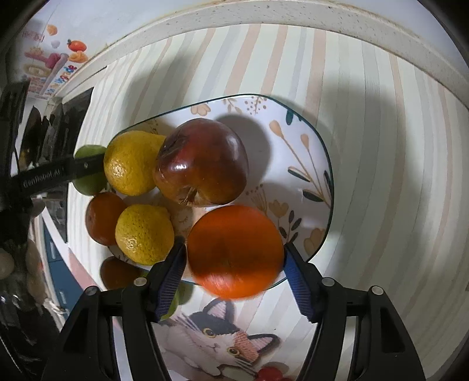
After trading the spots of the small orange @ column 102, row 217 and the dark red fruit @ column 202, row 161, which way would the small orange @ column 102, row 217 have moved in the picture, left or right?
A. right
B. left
A.
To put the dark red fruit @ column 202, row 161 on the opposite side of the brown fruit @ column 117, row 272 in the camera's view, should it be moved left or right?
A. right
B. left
B.
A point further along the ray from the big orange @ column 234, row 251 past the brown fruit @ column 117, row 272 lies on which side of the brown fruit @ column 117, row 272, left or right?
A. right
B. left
B.
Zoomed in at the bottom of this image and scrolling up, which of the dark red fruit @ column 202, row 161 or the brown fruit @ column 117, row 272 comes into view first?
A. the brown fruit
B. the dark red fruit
A.
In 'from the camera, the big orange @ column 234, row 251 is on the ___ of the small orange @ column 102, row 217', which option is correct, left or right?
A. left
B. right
B.
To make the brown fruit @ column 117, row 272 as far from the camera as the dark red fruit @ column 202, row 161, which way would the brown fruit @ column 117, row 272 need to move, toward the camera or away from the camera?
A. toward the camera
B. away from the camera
A.
